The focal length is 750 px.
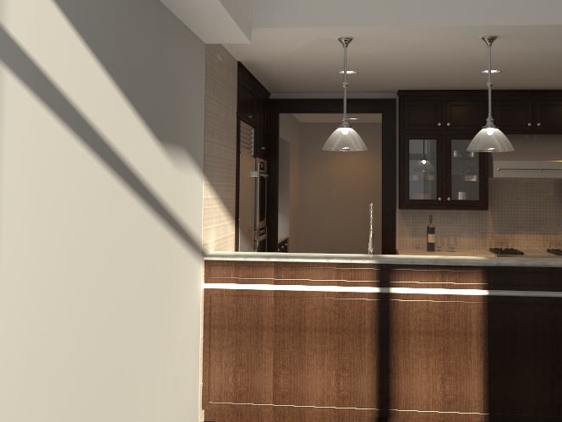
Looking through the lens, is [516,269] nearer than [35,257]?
No

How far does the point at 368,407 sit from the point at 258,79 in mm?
3469

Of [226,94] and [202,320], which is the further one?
[226,94]

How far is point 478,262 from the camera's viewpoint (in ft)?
15.7

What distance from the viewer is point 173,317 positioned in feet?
13.8

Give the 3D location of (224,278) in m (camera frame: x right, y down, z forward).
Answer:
(-0.37, 0.44, 4.98)

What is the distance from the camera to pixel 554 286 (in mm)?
4754

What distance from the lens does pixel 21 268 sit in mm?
2319

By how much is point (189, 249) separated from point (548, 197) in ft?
15.8

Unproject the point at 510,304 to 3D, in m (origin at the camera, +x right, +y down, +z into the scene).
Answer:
(1.45, 0.59, 4.79)

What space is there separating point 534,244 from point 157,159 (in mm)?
5370

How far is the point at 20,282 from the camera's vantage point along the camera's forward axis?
7.61 feet

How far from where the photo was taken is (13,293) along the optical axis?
2271 millimetres

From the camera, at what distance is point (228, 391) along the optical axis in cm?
501

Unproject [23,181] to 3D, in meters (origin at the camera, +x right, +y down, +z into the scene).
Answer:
(-0.79, -0.09, 2.30)

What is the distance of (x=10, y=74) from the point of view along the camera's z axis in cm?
218

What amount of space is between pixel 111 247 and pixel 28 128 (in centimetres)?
92

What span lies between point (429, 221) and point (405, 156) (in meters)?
0.72

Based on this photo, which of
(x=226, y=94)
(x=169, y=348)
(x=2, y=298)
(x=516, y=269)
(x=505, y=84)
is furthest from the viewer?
(x=505, y=84)

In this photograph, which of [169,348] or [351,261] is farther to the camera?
[351,261]

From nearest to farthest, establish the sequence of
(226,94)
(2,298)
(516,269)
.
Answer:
1. (2,298)
2. (516,269)
3. (226,94)

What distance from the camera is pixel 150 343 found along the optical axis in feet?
12.4

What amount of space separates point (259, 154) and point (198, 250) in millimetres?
2924
